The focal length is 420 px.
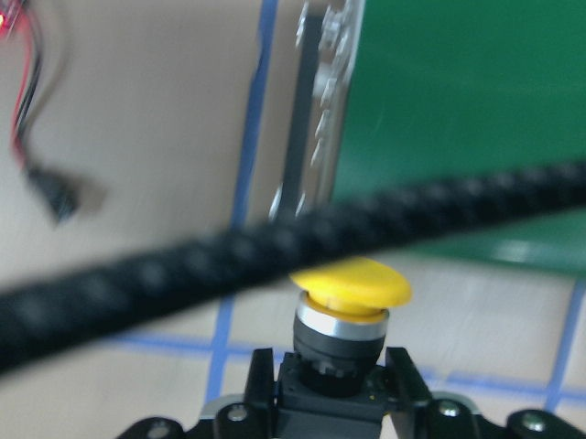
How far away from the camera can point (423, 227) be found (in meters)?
0.13

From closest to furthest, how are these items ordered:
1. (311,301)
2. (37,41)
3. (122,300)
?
(122,300) → (311,301) → (37,41)

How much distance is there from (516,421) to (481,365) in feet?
0.72

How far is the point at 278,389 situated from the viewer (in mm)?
121

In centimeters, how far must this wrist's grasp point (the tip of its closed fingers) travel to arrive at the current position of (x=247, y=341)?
13.8

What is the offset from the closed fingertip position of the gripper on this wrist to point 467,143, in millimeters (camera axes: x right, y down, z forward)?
(78, -99, 63)

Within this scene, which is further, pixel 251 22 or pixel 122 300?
pixel 251 22

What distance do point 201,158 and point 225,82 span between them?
52 mm

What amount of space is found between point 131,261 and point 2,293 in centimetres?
3.0

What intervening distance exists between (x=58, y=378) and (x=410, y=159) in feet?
0.86

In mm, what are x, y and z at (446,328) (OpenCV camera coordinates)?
(105, 75, 295)

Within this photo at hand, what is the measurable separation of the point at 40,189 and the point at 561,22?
0.32 meters

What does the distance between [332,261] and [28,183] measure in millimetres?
236

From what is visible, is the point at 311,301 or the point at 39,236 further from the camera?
the point at 39,236

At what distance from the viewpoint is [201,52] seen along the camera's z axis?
273 millimetres

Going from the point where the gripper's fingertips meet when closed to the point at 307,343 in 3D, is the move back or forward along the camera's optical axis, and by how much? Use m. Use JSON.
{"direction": "back", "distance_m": 0.036}

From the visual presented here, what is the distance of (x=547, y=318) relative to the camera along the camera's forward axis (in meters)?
0.30

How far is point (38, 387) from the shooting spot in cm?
28.0

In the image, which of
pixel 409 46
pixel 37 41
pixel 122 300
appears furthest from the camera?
pixel 37 41

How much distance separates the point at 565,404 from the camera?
310mm

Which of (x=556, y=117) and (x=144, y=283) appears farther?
(x=556, y=117)

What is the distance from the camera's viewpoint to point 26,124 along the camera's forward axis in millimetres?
267

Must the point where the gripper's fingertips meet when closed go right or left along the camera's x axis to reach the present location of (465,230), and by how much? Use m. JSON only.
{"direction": "right", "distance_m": 0.042}

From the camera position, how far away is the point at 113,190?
279 millimetres

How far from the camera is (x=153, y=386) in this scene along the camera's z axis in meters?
0.29

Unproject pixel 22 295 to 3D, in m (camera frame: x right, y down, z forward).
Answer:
(-0.066, 0.018, 0.102)

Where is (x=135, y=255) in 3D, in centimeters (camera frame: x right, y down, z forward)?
(-4.4, 0.9, 11.6)
